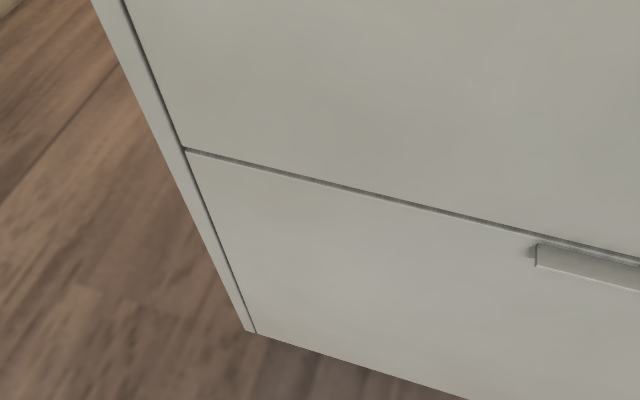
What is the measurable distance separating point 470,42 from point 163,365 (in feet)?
2.34

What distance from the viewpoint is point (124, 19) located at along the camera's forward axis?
0.22 metres

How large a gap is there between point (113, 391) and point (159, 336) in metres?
0.10

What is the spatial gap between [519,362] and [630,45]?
35.9 centimetres

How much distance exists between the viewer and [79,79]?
1.10 m

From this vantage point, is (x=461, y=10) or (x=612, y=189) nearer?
(x=461, y=10)

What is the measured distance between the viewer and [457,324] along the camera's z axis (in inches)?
15.74

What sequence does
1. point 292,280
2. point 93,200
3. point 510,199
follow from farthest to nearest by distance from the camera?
point 93,200, point 292,280, point 510,199

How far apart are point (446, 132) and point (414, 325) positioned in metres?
0.27

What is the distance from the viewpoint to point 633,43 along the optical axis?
0.15 m

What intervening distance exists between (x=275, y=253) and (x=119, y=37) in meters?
0.22

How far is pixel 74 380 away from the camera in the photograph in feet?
2.32

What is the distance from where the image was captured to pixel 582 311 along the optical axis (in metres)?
0.32

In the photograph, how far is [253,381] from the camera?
0.70 metres

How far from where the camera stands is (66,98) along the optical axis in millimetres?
1064

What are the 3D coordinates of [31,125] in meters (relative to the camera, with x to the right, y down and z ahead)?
(-0.668, -0.172, 1.015)

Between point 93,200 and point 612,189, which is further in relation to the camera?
point 93,200

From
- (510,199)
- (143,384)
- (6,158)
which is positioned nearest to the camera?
(510,199)

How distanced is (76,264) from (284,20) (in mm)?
793

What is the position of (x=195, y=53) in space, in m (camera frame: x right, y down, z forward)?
(-0.063, -0.074, 0.221)

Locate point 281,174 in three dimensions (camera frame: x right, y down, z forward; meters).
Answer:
(-0.025, -0.017, 0.288)

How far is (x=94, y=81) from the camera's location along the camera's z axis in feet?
3.60

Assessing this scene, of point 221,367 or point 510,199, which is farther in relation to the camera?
point 221,367
